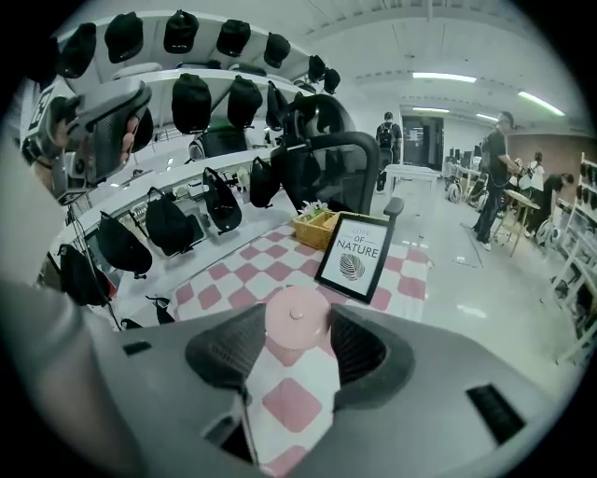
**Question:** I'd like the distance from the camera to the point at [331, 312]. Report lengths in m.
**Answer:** 0.11 m.

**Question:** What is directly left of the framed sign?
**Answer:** A yellow basket

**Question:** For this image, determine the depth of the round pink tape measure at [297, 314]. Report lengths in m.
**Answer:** I'd estimate 0.11 m.

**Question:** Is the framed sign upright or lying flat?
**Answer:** The framed sign is propped upright, leaning back a little.

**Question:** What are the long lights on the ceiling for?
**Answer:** They are used to light up the room.

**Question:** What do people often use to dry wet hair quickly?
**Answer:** A hair dryer

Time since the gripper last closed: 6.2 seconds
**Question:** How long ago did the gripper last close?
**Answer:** The gripper last closed 6.2 seconds ago.

